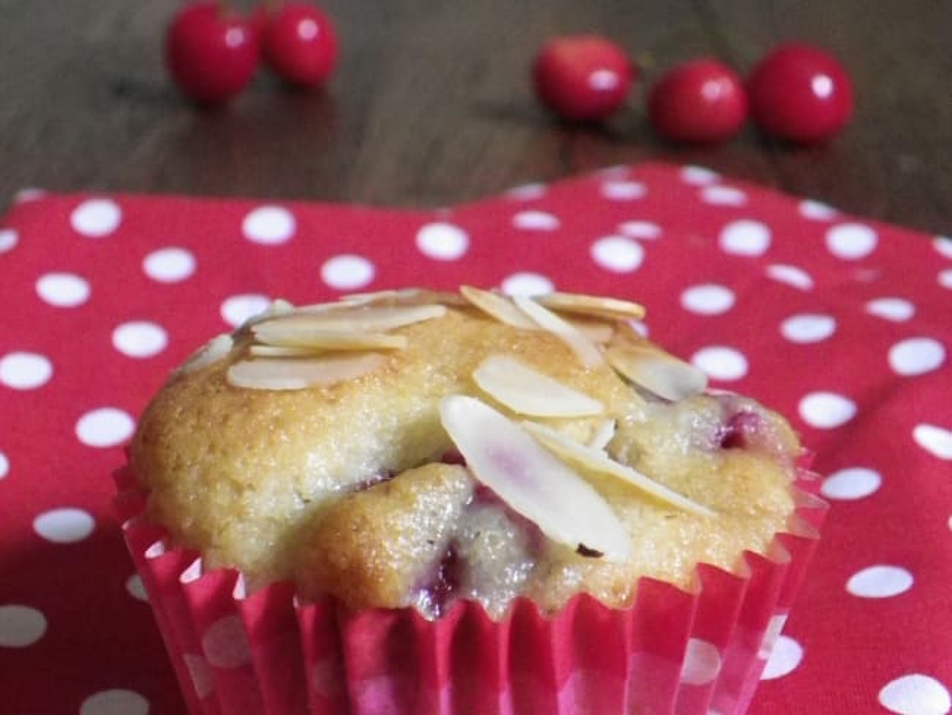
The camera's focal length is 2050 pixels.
Query: Taking depth into account, what's the distance between the muffin top at x=459, y=452 and the red cherry at x=800, y=94?
Result: 0.210 m.
Query: Is the surface at x=205, y=91 less than 0.73 m away from where the picture was taken? Return a boolean.
Result: True
Query: Which is the closer of the two, the red cherry at x=800, y=94 or the muffin top at x=459, y=452?
Result: The muffin top.
